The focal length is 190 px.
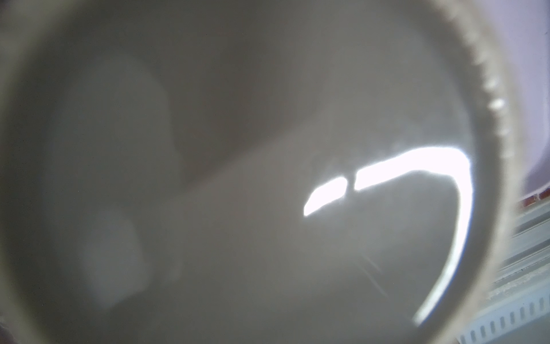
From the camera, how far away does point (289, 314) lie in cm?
6.6

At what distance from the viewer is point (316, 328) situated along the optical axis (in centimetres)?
10.6

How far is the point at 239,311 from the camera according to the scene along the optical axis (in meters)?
0.104
